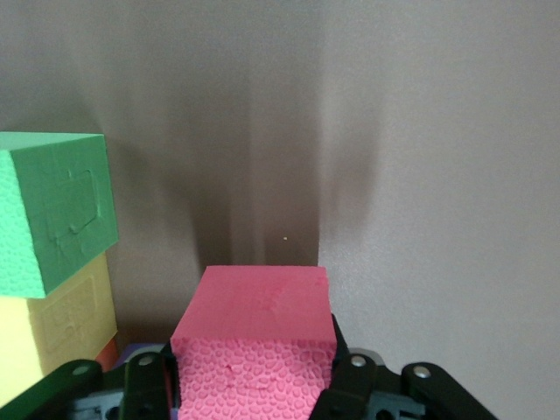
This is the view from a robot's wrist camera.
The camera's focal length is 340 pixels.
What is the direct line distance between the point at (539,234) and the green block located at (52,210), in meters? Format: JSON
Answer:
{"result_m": 0.234}
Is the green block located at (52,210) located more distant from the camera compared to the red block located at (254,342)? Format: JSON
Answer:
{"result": true}
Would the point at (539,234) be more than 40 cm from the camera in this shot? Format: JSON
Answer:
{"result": false}
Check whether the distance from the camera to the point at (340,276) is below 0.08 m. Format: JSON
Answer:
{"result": false}
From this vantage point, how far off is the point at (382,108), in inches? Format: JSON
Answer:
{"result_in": 6.4}
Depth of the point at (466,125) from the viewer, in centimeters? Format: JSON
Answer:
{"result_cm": 16.3}
